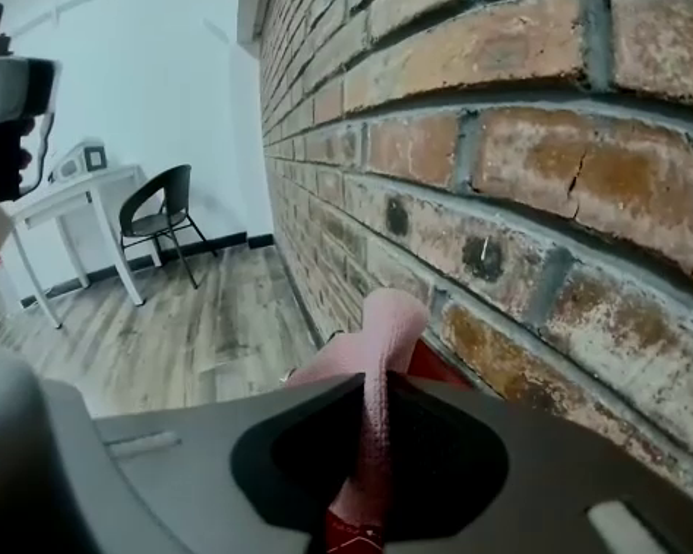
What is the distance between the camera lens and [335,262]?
37.5 centimetres

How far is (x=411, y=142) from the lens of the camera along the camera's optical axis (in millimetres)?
139

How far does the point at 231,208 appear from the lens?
1.543 m

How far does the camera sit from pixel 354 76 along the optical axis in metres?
0.179

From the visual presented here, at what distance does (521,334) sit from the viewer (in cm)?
9.7

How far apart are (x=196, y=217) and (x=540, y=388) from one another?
1947 mm

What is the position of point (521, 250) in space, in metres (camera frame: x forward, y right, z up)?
(0.088, 0.085, 0.013)

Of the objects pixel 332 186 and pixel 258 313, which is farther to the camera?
pixel 258 313

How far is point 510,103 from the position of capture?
6.8cm

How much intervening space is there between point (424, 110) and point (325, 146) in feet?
0.692

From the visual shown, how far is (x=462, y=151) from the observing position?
0.338 feet

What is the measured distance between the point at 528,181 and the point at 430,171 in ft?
0.223

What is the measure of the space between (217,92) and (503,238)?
1827mm

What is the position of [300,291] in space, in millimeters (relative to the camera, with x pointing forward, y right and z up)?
(945, -197, -62)

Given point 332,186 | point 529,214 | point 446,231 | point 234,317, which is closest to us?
point 529,214

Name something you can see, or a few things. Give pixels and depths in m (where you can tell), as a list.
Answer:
- cloth [382,339]: 0.106 m
- white table [72,200]
- box [433,363]: 0.137 m

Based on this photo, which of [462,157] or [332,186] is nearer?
[462,157]

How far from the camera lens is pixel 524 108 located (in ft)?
0.209
